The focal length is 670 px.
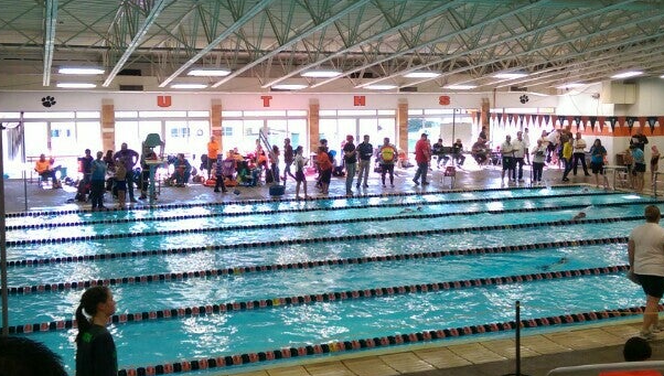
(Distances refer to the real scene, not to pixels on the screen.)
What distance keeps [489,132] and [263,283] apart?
861 inches

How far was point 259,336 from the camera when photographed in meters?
6.39

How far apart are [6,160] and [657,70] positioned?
21.5 metres

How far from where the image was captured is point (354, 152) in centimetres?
1687

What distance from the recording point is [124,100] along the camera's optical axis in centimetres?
2273

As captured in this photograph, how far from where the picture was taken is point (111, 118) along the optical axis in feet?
74.3

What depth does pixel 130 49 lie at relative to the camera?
13935 millimetres

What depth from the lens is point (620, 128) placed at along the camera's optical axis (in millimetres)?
25303

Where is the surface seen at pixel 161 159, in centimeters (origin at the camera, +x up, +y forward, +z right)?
(76, 1758, -452)

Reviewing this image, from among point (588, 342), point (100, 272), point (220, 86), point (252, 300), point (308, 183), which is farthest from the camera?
point (220, 86)

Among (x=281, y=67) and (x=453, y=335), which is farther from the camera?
(x=281, y=67)

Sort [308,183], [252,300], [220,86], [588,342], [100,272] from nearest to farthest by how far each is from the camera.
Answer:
1. [588,342]
2. [252,300]
3. [100,272]
4. [308,183]
5. [220,86]

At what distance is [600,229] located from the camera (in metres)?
11.9

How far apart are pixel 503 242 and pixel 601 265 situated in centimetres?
182

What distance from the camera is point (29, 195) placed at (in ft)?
55.9

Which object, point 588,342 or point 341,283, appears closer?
point 588,342

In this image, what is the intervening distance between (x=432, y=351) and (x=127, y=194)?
13.4 meters

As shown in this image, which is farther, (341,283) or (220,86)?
(220,86)

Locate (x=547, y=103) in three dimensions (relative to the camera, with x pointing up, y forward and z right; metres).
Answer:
(3.69, 29.24, 9.31)

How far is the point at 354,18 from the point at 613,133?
1400 cm

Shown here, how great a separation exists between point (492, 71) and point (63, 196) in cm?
1572

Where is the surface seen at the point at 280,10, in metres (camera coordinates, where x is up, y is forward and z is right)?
(3.97, 14.80, -1.15)

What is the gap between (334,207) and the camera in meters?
14.5
